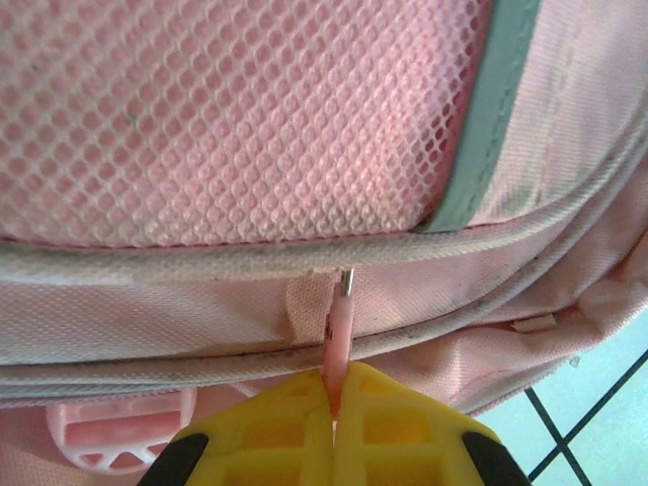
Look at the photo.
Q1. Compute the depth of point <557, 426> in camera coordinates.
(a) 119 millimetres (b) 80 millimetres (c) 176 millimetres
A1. c

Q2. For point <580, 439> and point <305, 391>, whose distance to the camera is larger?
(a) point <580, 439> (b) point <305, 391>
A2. a

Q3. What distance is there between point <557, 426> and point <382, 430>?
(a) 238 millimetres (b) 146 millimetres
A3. b

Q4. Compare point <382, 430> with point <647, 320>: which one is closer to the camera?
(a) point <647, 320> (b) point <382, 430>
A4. b

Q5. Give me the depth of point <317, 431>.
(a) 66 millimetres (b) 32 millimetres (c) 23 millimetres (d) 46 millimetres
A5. a

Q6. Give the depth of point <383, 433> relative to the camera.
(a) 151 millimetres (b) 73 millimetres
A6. b

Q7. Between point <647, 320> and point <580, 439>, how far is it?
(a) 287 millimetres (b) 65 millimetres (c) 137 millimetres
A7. b

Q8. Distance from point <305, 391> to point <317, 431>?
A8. 14 millimetres

